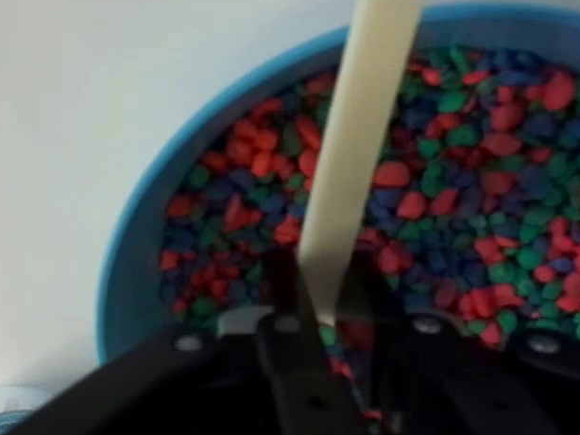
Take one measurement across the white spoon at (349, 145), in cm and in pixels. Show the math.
True span ≈ 1.2 cm
Edge pixels: (322, 138), (380, 155)
Span in the image = √((380 − 322)² + (155 − 138)²) = 60 px
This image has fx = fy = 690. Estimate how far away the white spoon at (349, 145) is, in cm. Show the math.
Distance = focal length × true span ÷ span in the image = 690 × 1.2 ÷ 60 = 13.8 cm
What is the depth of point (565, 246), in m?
0.192
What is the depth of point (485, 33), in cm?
16.1
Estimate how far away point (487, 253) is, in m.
0.198
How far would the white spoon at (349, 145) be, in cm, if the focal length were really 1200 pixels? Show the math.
Distance = focal length × true span ÷ span in the image = 1200 × 1.2 ÷ 60 = 24.0 cm
